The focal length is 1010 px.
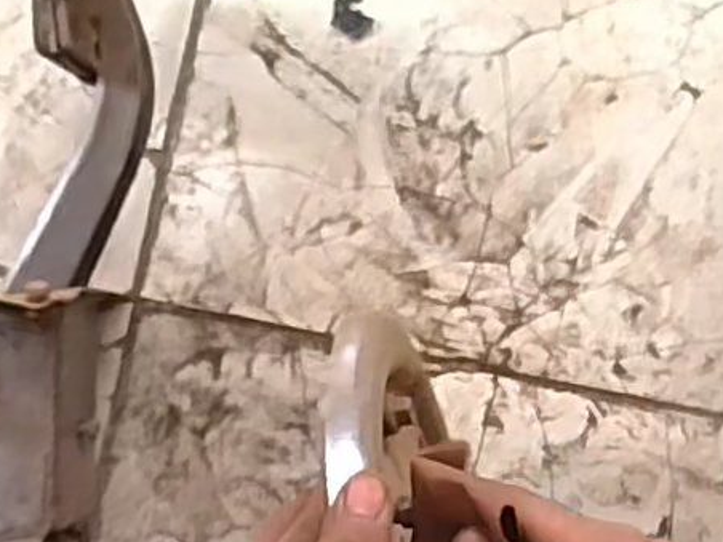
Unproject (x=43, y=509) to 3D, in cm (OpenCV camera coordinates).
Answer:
(-17.4, 13.9, 61.4)

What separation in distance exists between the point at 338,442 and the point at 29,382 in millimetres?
289

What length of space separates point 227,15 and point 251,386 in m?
0.237

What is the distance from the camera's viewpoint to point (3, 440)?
61.7 centimetres

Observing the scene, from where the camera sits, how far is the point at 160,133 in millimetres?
701

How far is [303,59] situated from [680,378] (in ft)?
1.043

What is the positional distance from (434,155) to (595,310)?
14.5 centimetres

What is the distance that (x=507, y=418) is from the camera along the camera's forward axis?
2.120 feet

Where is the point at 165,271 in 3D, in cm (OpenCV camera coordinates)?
(-11.8, 0.4, 69.0)

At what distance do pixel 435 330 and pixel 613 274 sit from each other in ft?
0.398

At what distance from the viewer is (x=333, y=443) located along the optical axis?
1.257 ft

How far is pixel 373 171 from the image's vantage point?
26.58 inches

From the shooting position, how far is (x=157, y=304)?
0.688 metres

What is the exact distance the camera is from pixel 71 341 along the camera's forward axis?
638 millimetres

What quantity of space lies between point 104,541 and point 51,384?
0.121 m

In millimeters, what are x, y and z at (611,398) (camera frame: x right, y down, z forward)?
(163, 83, 636)

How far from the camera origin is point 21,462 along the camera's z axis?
2.022 ft

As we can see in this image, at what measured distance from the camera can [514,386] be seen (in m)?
0.649
